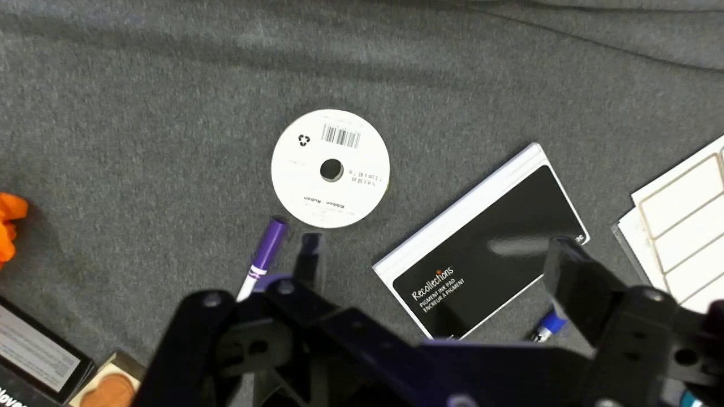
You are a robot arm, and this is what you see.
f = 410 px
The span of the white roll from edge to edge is 101 millimeters.
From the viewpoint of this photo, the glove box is 333 millimeters away.
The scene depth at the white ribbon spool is 358 millimeters.
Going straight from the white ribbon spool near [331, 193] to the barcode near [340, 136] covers 49 millimeters.
